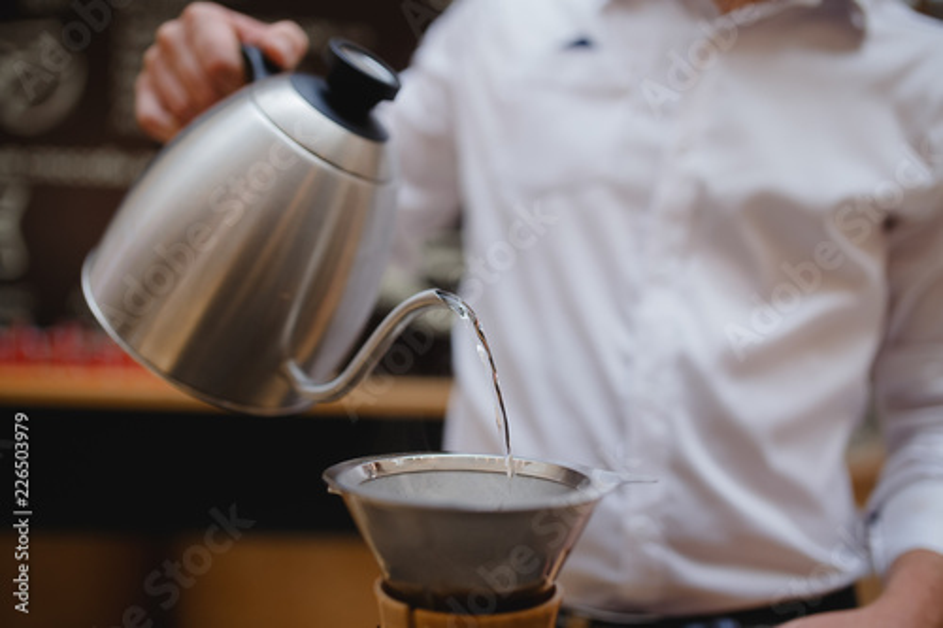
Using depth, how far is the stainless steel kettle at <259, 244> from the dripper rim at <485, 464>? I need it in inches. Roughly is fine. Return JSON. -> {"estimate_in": 6}
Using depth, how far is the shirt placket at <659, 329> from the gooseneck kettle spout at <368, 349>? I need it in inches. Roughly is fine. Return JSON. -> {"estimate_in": 13}
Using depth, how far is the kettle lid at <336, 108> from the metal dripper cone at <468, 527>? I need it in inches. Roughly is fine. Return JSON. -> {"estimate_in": 9}
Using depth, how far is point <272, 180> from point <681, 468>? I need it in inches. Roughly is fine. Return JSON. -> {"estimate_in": 16}
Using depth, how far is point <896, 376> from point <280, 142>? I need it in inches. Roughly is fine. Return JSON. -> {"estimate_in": 21}
